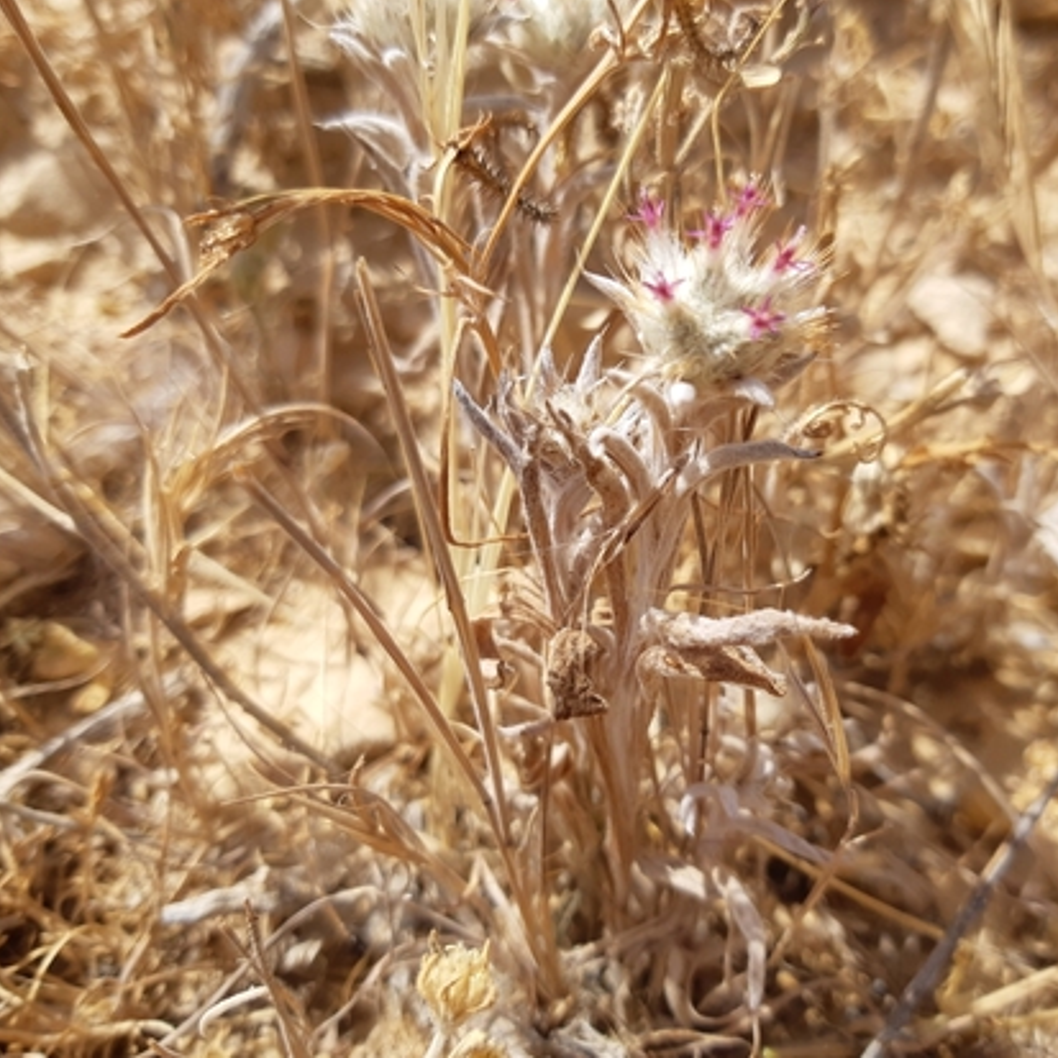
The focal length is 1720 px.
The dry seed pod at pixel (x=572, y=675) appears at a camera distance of 0.180 m.
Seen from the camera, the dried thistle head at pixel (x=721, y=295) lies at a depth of 0.178 m.
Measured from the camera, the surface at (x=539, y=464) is 0.177 m away.
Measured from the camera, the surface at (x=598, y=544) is 0.185 m away.
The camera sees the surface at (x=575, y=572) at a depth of 0.188 m.
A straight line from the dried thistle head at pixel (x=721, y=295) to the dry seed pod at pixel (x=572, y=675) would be 0.042 m long.
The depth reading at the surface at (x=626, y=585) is 0.194 m.
